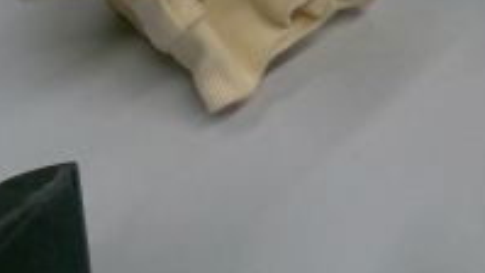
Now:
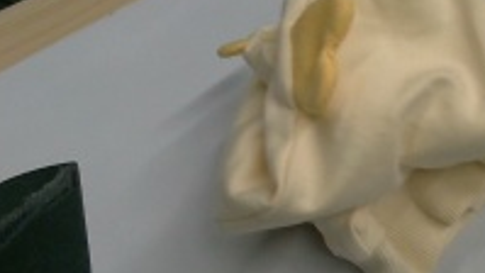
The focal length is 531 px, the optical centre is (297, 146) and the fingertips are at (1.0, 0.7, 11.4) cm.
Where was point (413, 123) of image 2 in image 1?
out of view
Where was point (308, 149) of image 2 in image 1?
out of view
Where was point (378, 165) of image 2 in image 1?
out of view
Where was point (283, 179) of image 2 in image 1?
out of view
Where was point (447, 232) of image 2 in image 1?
[282, 34]
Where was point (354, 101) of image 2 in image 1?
out of view
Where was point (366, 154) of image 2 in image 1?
out of view
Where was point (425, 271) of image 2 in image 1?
[253, 70]
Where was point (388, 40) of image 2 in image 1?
out of view
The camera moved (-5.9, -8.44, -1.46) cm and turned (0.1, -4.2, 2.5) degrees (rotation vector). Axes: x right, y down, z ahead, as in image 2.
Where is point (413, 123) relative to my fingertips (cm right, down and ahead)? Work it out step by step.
Same point in image 1: out of view, so can't triangulate
Depth by eye ≈ 19.6 cm
Right of the camera = (x − centre x) × depth ÷ focal length = (413 − 297) × 19.6 ÷ 531 = 4.3 cm
Down from the camera = (y − centre y) × depth ÷ focal length = (123 − 146) × 19.6 ÷ 531 = -0.8 cm
Offset = (right, down, depth) − fingertips = (4.3, -0.8, 19.6) − (1.0, 0.7, 11.4) = (3.3, -1.5, 8.2) cm
Would the fingertips close on that exact spot? no
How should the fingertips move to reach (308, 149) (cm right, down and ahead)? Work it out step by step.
Same point in image 1: out of view, so can't triangulate
Depth by eye ≈ 19.6 cm
Right of the camera = (x − centre x) × depth ÷ focal length = (308 − 297) × 19.6 ÷ 531 = 0.4 cm
Down from the camera = (y − centre y) × depth ÷ focal length = (149 − 146) × 19.6 ÷ 531 = 0.1 cm
Offset = (right, down, depth) − fingertips = (0.4, 0.1, 19.6) − (1.0, 0.7, 11.4) = (-0.6, -0.6, 8.2) cm
Would the fingertips close on that exact spot? no
